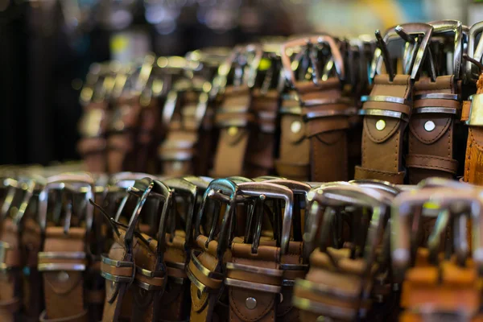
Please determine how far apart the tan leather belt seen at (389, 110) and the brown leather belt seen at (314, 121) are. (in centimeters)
7.1cm
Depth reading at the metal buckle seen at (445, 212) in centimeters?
It's 45.1cm away.
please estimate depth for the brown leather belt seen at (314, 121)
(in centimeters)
The brown leather belt seen at (314, 121) sits about 59.5cm away.
